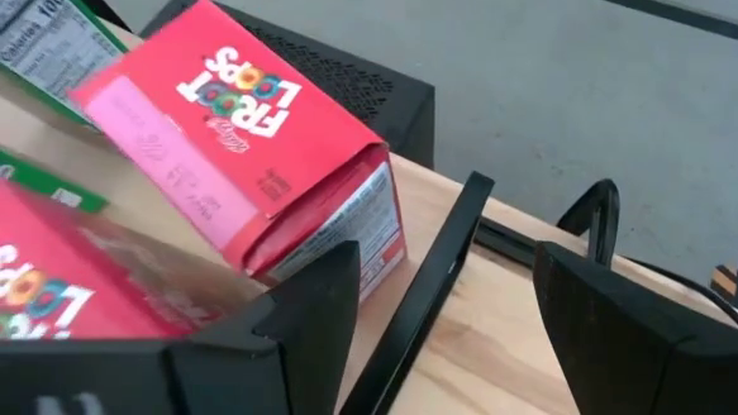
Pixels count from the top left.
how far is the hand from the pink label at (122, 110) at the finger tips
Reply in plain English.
The gap between the jaw tips and the pink label at (122, 110) is about 8.7 centimetres.
